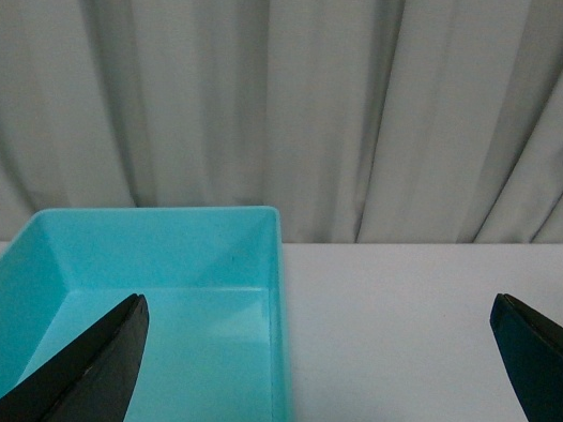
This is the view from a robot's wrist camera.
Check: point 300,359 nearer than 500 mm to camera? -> Yes
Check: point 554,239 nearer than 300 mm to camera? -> No
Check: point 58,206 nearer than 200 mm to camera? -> No
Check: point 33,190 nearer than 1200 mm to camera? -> Yes
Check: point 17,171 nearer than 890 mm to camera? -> Yes
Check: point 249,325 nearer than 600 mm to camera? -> Yes
